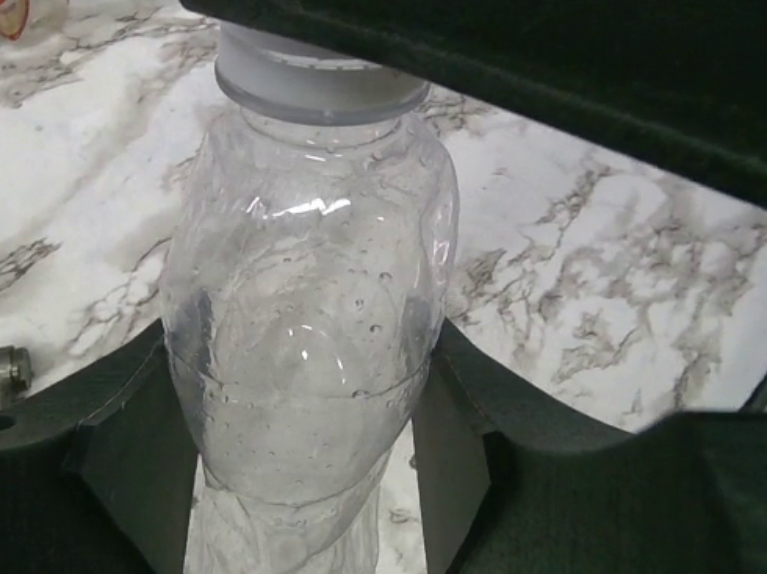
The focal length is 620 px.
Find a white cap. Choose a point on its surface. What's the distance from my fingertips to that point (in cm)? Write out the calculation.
Where the fingertips would meet: at (309, 310), depth: about 14.9 cm
White cap: at (288, 80), depth: about 7.9 cm
Forward = object depth - fingertip depth = 7.9 - 14.9 = -7.0 cm
Right of the fingertips: about 0.1 cm
Down from the fingertips: about -3.8 cm
Distance = sqrt(forward^2 + right^2 + down^2) = sqrt((-7.0)^2 + 0.1^2 + (-3.8)^2) = 8.0 cm
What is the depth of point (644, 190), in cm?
52.9
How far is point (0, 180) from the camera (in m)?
0.38
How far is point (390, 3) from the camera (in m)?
0.06
